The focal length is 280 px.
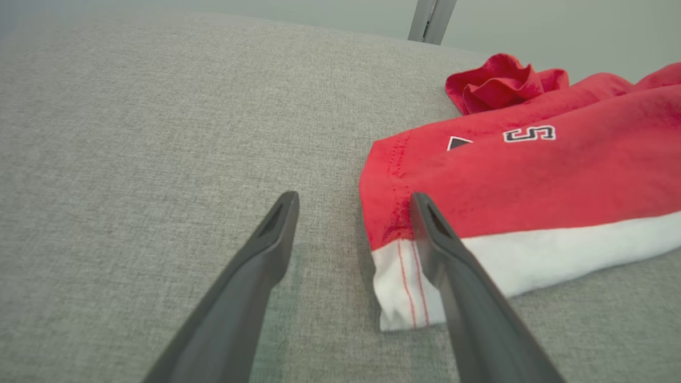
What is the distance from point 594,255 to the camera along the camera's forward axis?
4.96 inches

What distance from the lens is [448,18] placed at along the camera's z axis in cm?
55.7

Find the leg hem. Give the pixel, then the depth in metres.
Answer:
(400, 263), 0.116 metres

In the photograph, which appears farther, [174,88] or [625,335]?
[174,88]

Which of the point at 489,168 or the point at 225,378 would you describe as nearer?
the point at 225,378

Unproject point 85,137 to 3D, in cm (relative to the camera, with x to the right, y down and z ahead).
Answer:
(-14.2, -3.0, 15.3)

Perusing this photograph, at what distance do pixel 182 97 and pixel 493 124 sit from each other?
0.650 ft

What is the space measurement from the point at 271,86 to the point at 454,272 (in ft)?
0.589

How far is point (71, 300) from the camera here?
4.07 inches

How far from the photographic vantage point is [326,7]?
1.772 feet

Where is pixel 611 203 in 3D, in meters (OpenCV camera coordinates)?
(0.142, 0.007, 0.137)

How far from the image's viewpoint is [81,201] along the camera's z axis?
0.420ft

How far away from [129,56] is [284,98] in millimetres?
135

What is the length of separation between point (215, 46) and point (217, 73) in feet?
0.168

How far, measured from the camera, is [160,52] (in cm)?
22.0

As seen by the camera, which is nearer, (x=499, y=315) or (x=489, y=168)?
(x=499, y=315)

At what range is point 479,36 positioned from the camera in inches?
22.92

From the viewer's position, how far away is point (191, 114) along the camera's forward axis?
0.173m
